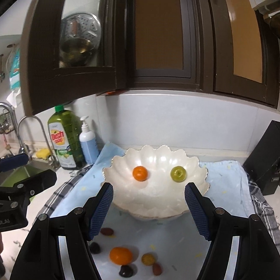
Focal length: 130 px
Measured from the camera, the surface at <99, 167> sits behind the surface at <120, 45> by 10.8cm.
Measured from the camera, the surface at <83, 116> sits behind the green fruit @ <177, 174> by 11.8cm.
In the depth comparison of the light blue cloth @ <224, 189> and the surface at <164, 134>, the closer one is the light blue cloth @ <224, 189>.
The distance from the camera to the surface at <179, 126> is 42.7cm.
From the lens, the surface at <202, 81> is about 41.7cm away.
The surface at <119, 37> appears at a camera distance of 33.8cm.
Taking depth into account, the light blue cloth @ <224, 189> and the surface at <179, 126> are 25.4cm apart.
